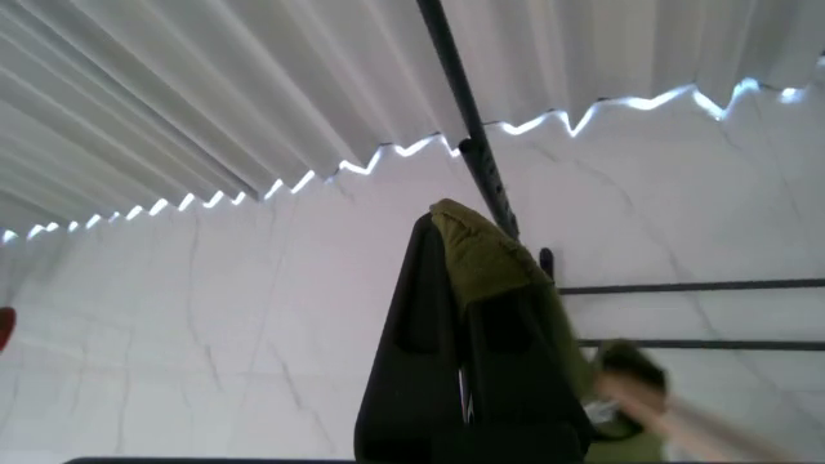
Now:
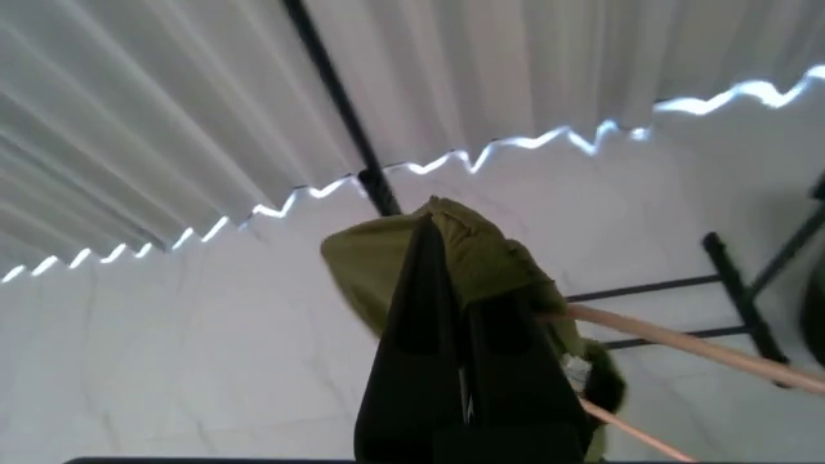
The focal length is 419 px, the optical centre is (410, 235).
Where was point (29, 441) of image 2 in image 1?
[149, 358]
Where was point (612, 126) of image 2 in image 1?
[753, 86]
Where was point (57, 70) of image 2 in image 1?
[168, 24]
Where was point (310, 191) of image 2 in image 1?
[395, 149]
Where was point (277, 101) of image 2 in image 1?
[370, 54]
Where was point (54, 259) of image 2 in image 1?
[165, 202]
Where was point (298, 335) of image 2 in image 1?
[378, 293]
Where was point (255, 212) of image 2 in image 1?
[342, 167]
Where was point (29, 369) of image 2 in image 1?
[148, 297]
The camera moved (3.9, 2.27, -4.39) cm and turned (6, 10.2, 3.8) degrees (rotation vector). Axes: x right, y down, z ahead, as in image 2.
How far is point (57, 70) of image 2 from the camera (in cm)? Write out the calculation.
Same point in image 1: (168, 24)
Lens distortion: small
With the camera's turn undone = (168, 24) rotated by (-6, -10.2, -3.8) degrees = (57, 73)
Parallax in y = 73 − 70 = 3 px, too small to triangulate
Depth ≈ 113.2 cm
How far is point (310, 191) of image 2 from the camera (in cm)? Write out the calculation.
Same point in image 1: (395, 149)
Lens distortion: small
With the camera's turn undone = (395, 149) rotated by (-6, -10.2, -3.8) degrees = (316, 196)
Parallax in x = 316 − 310 = 6 px, too small to triangulate
Depth ≈ 169.5 cm
